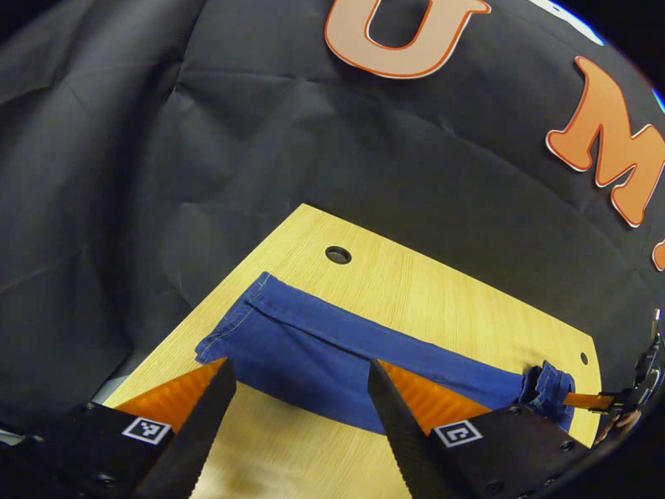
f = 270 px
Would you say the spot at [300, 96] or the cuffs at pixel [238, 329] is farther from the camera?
the spot at [300, 96]
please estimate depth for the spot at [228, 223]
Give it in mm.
around 647 millimetres
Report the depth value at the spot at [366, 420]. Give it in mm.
around 286 millimetres
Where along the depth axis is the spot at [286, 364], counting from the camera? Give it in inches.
around 13 inches
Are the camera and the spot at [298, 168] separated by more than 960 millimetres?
no
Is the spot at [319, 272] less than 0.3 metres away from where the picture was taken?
no
